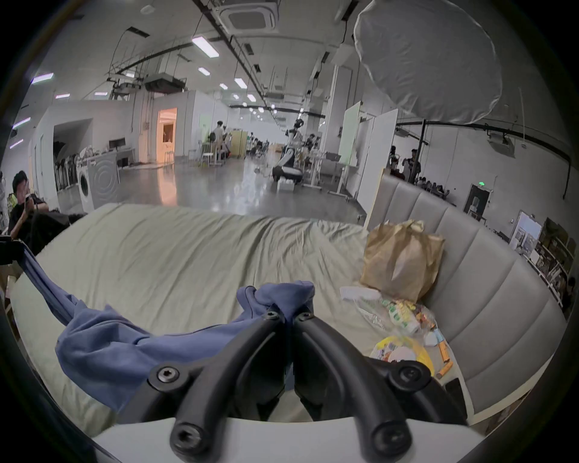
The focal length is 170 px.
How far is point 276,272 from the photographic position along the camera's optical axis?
22.59 inches

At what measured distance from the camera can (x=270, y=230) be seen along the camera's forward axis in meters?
0.819

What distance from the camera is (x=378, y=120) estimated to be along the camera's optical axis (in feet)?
7.599

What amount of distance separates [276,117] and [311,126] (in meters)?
1.421

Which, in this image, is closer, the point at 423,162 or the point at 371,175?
the point at 371,175

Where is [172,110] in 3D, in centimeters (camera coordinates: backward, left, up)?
(-451.4, 460.1, 473.2)

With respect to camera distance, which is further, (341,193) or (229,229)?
(341,193)

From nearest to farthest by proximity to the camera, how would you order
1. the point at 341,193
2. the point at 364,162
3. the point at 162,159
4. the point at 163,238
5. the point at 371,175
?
the point at 163,238 → the point at 371,175 → the point at 364,162 → the point at 341,193 → the point at 162,159

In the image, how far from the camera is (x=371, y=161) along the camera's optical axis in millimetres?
2648

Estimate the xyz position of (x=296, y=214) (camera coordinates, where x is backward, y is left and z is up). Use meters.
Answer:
(-2.334, -0.092, 0.234)

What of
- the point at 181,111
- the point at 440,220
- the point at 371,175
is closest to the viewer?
the point at 440,220

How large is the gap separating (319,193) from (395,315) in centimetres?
328.8

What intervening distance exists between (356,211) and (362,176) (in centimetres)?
79.9

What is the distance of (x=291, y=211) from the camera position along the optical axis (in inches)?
95.63

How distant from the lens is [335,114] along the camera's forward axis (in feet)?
14.872

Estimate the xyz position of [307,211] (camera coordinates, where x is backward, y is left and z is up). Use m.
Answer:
(-2.507, -0.265, 0.306)

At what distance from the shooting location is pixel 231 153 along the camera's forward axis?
240.01 inches

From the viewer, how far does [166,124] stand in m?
4.760

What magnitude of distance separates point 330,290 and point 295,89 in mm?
7667

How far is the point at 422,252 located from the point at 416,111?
2.821ft

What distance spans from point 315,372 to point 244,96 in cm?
802.4

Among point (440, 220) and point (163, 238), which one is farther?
point (163, 238)

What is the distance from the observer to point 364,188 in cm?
292.3
